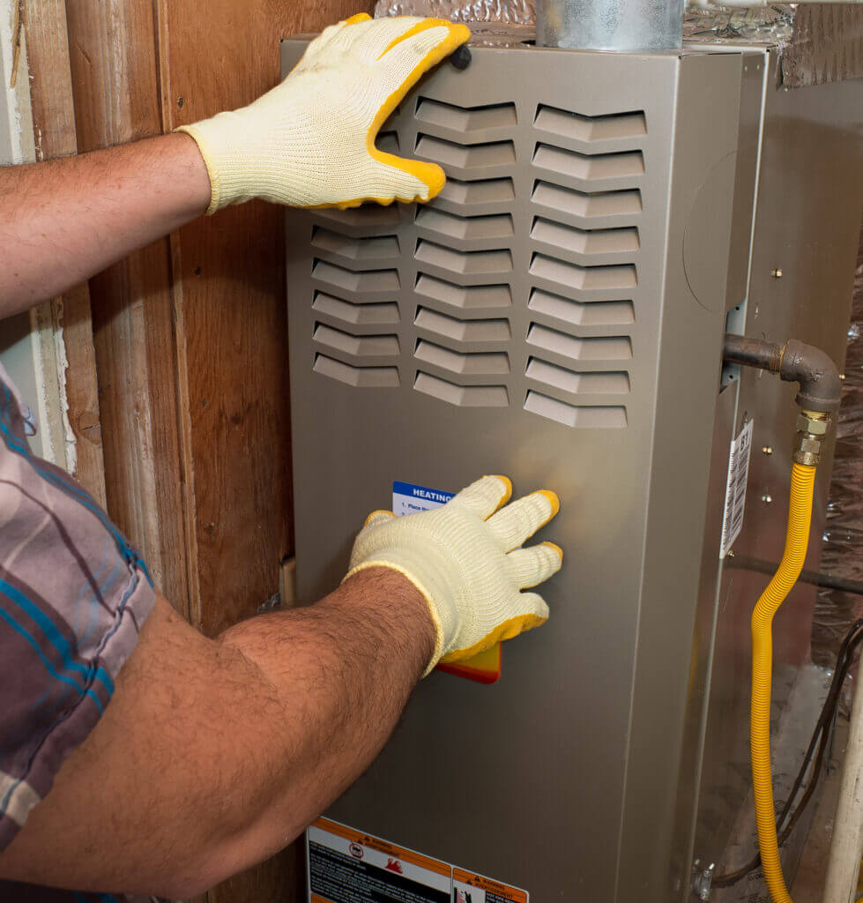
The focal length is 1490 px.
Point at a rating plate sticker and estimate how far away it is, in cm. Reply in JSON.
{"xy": [736, 488], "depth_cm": 121.2}
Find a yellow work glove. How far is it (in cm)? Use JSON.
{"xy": [330, 121], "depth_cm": 108.5}
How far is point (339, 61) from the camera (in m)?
1.09
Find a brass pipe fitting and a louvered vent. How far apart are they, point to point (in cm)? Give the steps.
Brass pipe fitting: pixel (811, 436), depth ≈ 114.5 cm
Louvered vent: pixel (494, 264), depth ≈ 107.8 cm
Difference across the image ≈ 27.5 cm
Depth difference = 114.5 - 107.8 = 6.7 cm
Total distance = sqrt(difference across the image^2 + depth difference^2) = sqrt(27.5^2 + 6.7^2) = 28.3 cm
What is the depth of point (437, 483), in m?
1.16
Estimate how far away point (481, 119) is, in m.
1.05
